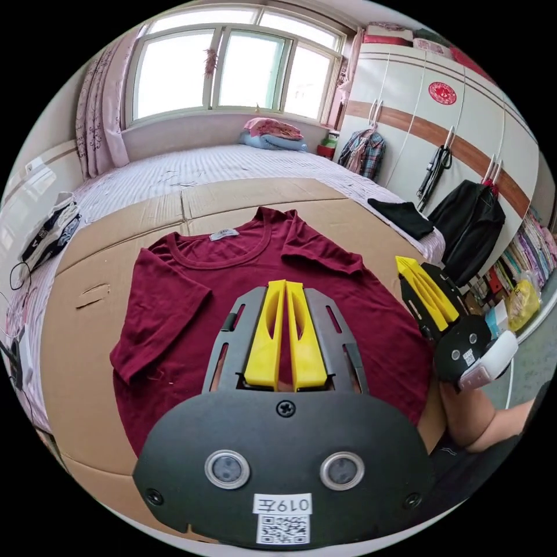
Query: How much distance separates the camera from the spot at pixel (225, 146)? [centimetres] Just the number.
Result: 207.7
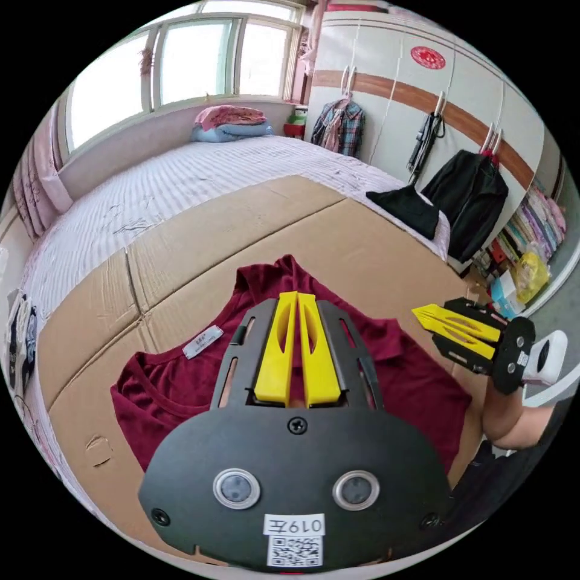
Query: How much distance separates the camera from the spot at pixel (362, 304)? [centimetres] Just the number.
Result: 47.1
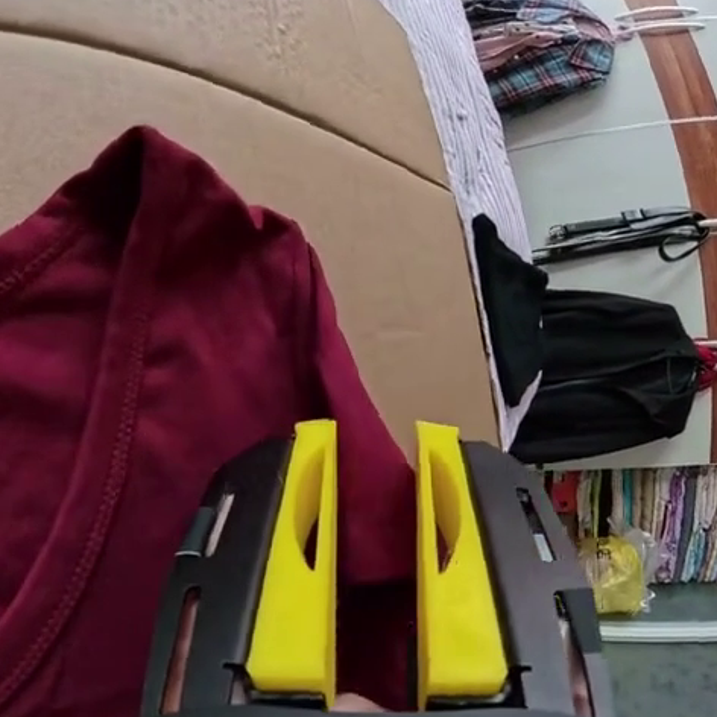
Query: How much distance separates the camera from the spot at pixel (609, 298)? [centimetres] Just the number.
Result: 239.4
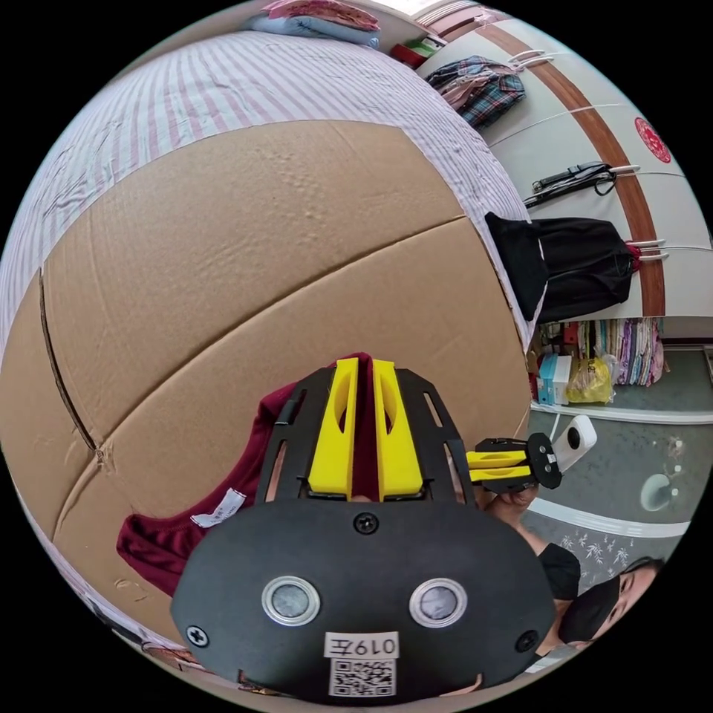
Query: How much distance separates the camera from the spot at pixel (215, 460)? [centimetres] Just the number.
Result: 24.1
